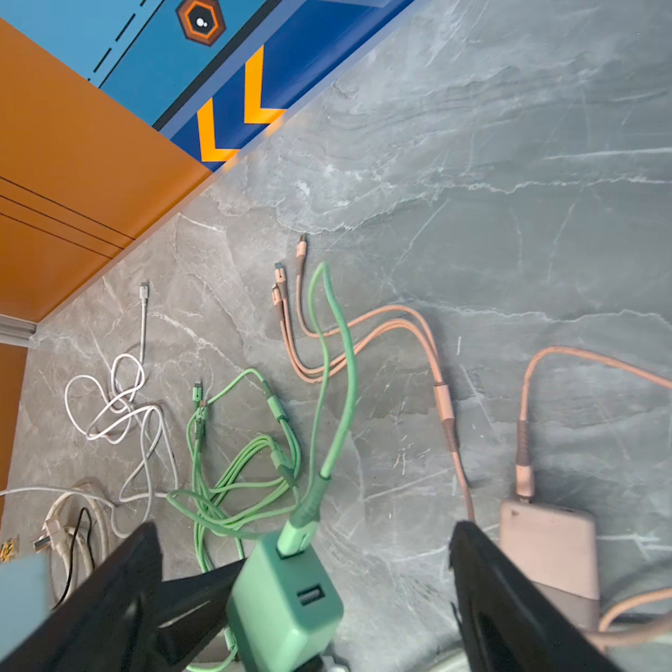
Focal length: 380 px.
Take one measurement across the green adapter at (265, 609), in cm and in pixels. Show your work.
True span ≈ 4.8 cm
Edge pixels: (230, 628), (329, 577)
Span in pixels = √((329 - 230)² + (628 - 577)²) = 111 px
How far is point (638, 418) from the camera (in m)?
0.19
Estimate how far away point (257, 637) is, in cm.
14.9
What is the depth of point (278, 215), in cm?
40.1
